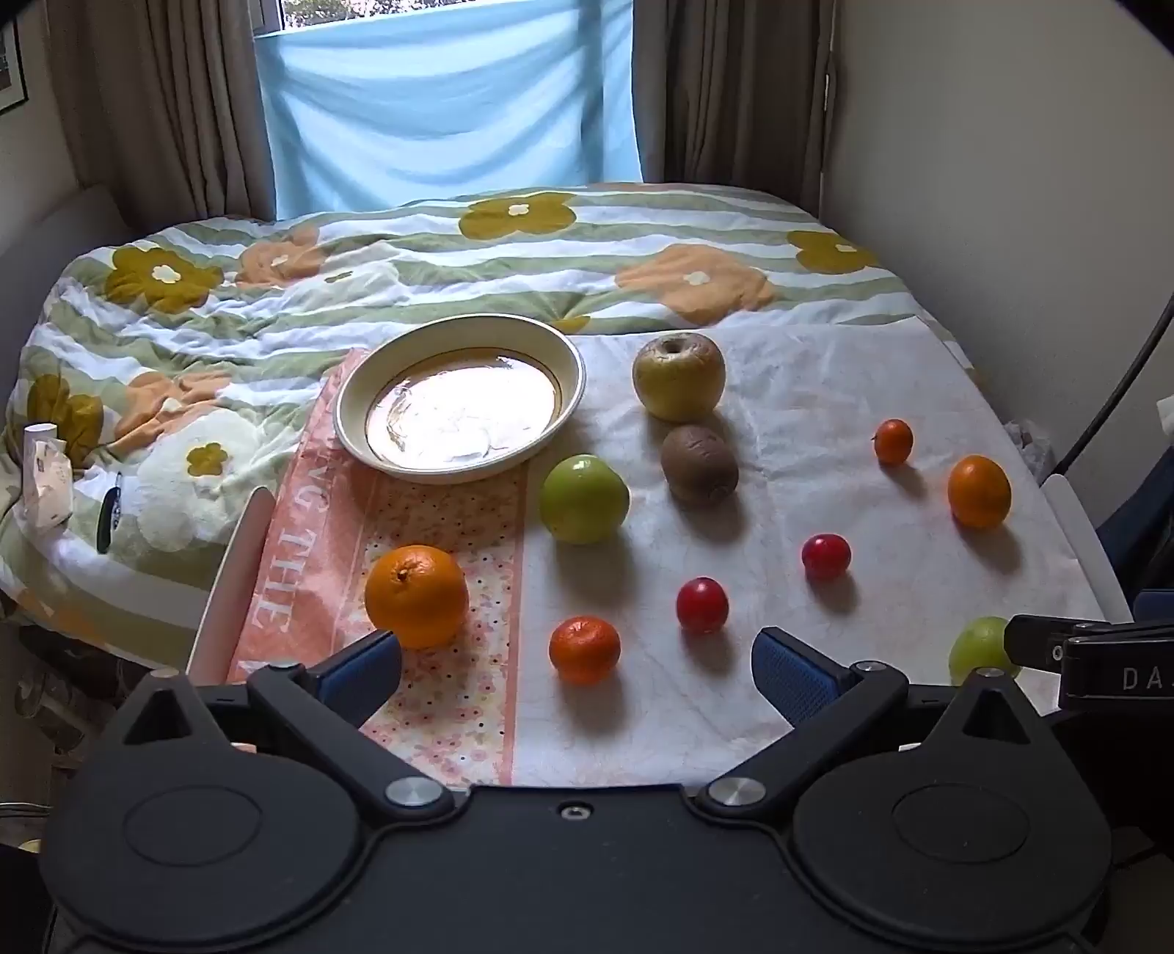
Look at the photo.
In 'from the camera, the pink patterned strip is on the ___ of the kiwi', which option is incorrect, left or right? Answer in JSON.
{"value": "right"}
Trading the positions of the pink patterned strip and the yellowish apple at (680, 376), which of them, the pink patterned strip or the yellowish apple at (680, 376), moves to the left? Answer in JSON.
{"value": "the yellowish apple"}
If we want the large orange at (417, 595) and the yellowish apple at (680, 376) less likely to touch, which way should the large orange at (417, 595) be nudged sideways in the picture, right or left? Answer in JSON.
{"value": "left"}
